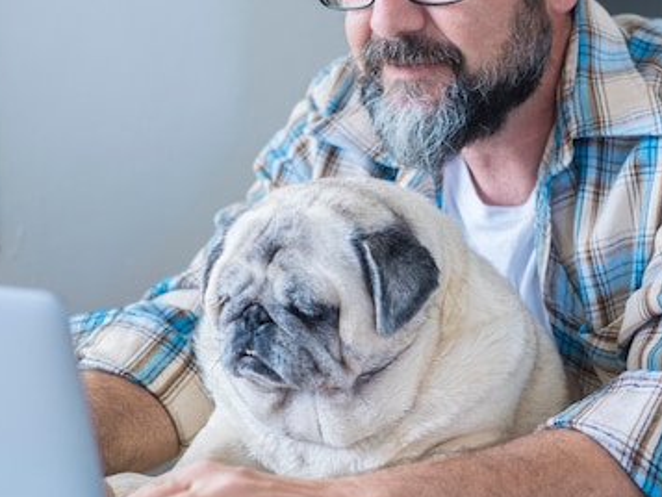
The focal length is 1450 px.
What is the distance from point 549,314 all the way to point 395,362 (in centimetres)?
34

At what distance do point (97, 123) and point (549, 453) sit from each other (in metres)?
1.09

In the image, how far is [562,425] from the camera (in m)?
1.19

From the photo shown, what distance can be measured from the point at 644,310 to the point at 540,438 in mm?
233

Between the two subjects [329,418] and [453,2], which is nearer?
[329,418]

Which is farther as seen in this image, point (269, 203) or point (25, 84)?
point (25, 84)

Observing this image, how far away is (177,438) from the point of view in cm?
147

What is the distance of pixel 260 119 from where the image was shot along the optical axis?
237 cm

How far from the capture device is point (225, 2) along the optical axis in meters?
2.26

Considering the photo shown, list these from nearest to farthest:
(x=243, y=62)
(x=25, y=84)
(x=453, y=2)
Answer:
1. (x=453, y=2)
2. (x=25, y=84)
3. (x=243, y=62)

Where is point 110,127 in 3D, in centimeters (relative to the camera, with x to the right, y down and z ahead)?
(-31, -17, 208)

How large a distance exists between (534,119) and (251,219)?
18.8 inches

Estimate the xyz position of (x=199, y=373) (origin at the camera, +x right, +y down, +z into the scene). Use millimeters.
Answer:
(-136, 129, 1506)

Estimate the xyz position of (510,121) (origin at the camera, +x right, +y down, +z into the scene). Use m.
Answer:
(0.20, -0.14, 1.57)

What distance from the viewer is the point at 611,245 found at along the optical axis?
1458 mm

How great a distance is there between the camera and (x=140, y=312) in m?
1.55

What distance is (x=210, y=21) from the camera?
2.23 meters

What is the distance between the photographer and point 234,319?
1189mm

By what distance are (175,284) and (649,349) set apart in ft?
1.94

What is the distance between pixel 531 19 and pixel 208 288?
0.51 m

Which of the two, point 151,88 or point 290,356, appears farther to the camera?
point 151,88

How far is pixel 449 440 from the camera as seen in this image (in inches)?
47.9

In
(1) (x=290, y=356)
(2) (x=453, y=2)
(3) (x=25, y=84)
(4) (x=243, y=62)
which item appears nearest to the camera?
(1) (x=290, y=356)
